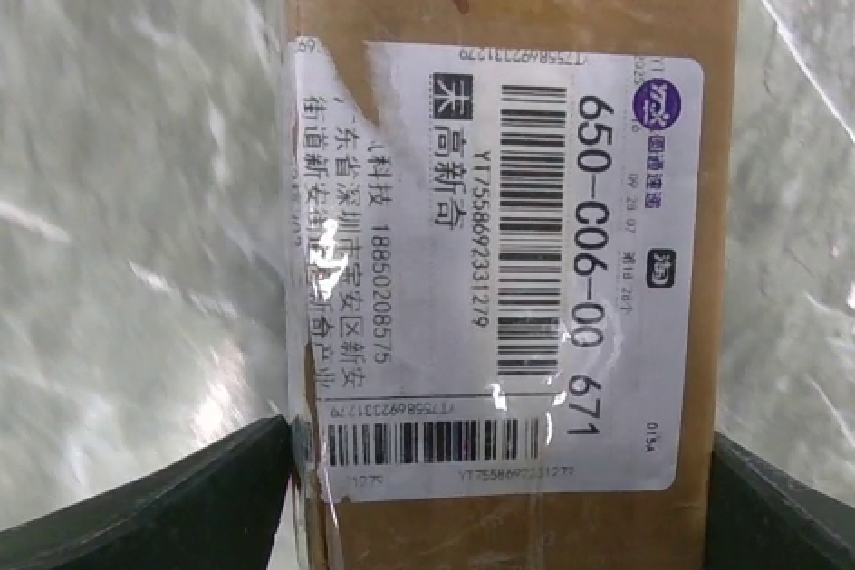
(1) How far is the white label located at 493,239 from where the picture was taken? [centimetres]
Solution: 11.6
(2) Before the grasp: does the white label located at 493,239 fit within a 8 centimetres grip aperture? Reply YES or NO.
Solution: YES.
